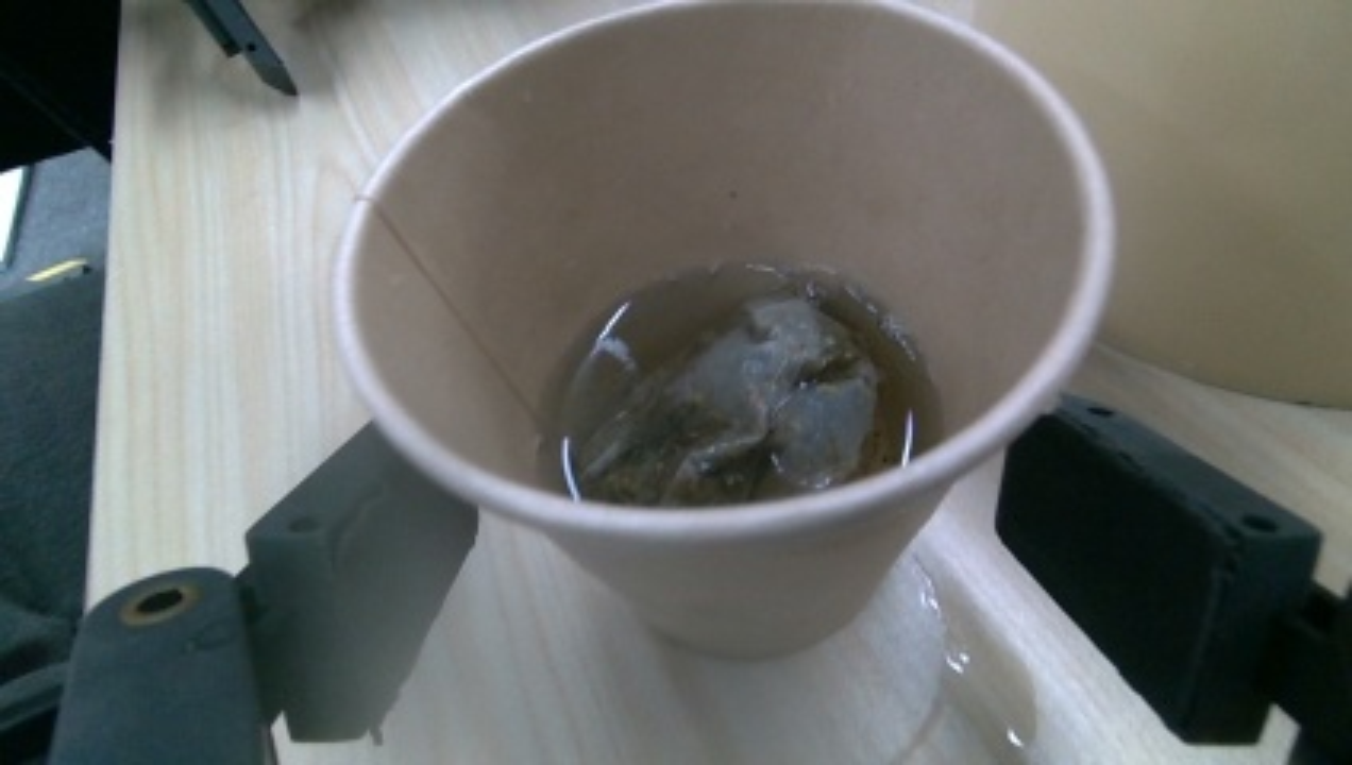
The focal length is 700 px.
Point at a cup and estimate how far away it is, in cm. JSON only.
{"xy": [833, 135], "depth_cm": 9.6}
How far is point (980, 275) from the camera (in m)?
0.084
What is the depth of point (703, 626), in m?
0.094
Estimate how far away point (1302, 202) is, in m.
0.102
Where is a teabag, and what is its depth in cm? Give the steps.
Pixel: (738, 425)
Edges: (597, 427), (874, 379)
Apparent size = sqrt((874 - 597)^2 + (427 - 379)^2) = 281 px
Physical size ≈ 4.0 cm
Depth = focal length * physical size / apparent size = 700 * 4.0 / 281 = 10.0 cm
